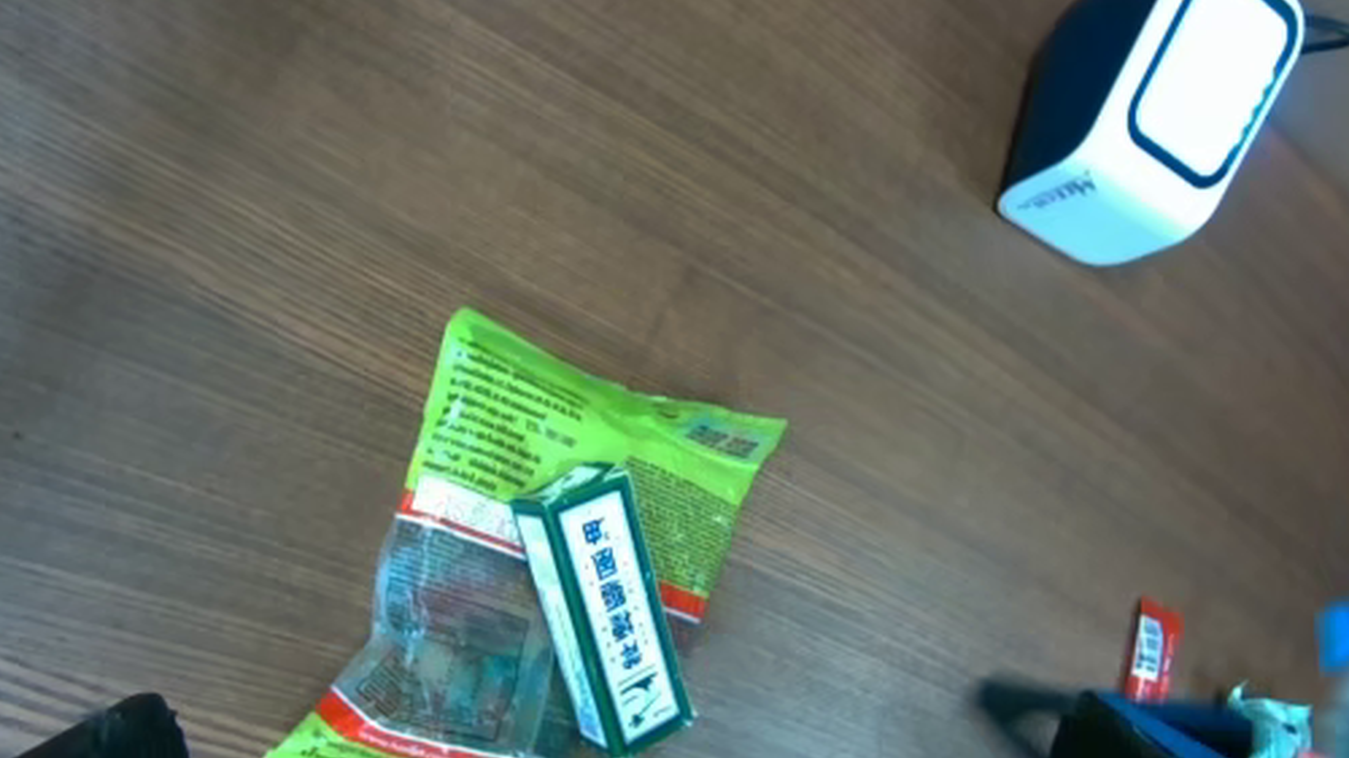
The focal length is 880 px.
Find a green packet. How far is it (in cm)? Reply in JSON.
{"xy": [441, 729], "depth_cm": 28.2}
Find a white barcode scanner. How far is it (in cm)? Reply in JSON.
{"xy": [1172, 49], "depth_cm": 37.2}
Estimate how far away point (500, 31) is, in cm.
32.5
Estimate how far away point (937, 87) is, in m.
0.416
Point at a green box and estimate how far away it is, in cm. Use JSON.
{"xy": [578, 521], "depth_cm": 28.4}
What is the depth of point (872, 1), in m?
0.400
